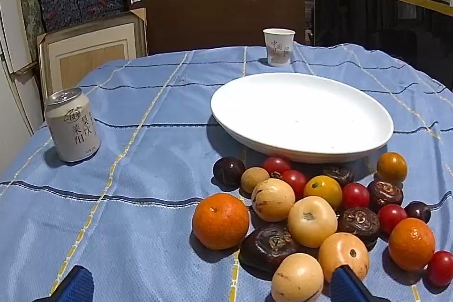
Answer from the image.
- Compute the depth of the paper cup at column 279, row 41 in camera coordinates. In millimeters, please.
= 571
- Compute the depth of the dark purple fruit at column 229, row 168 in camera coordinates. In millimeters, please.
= 295
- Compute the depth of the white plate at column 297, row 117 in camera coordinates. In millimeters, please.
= 401
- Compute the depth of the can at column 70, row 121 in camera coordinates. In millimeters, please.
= 328
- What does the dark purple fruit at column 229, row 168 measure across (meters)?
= 0.031
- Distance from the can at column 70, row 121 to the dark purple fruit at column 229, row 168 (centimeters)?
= 20.9
